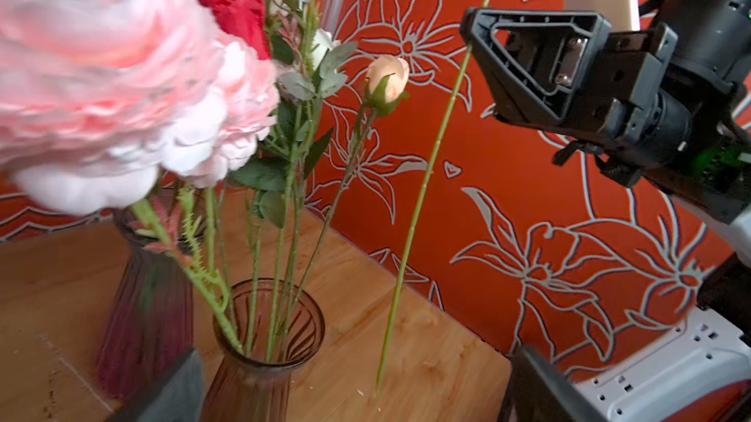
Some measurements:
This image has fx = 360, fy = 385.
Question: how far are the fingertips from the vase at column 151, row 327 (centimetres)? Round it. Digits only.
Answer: 40

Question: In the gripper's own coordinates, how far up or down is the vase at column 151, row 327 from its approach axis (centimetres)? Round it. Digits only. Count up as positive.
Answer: -24

